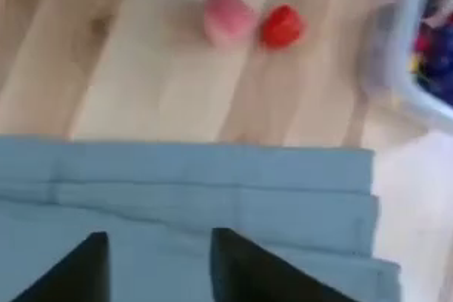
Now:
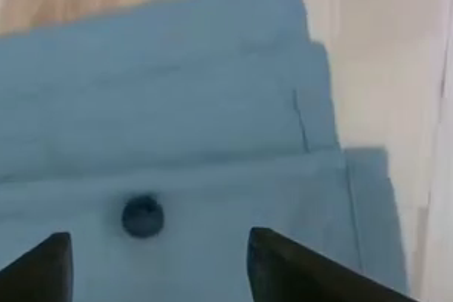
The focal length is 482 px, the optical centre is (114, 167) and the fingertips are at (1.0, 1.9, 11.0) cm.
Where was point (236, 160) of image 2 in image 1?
[324, 251]
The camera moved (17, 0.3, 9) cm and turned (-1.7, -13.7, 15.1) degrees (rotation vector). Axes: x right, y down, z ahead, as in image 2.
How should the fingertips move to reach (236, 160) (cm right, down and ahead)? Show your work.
In image 1: (324, 251)
Lens distortion: small
Corrected for the turn = (324, 251) rotated by (1.7, 13.7, -15.1) degrees = (494, 165)
Parallax in x = 494 - 236 = 258 px
Pixels from centre = 494 - 114 = 380 px
Depth = (focal length * move right - pixels from centre * move ahead) / parallax = (482 * 17 - 380 * 9) / 258 = (8194 - 3420) / 258 = 4774 / 258 = 18.5 cm
Right of the camera = (x - centre x) * depth / focal length = (236 - 114) * 18.5 / 482 = 4.7 cm
Down from the camera = (y - centre y) * depth / focal length = (160 - 167) * 18.5 / 482 = -0.3 cm
Offset = (right, down, depth) - fingertips = (4.7, -0.3, 18.5) - (1.0, 1.9, 11.0) = (3.7, -2.2, 7.5) cm
Between the fingers? no
